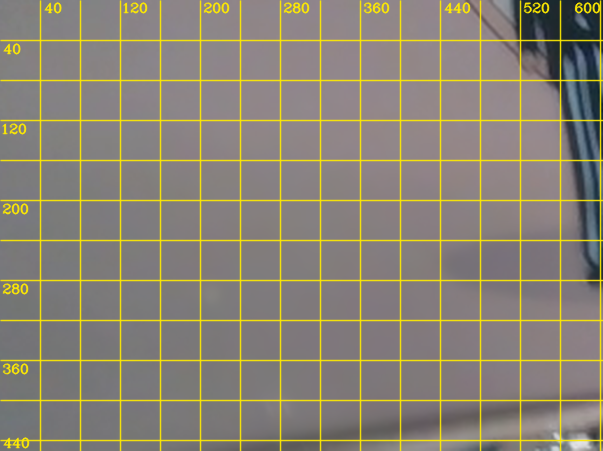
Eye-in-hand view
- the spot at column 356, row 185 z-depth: 11 cm
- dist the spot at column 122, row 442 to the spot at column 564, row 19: 9 cm
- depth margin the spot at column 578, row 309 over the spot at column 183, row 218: 3 cm
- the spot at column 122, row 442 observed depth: 9 cm
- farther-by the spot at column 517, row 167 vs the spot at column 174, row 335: 3 cm
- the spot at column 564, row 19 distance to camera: 14 cm
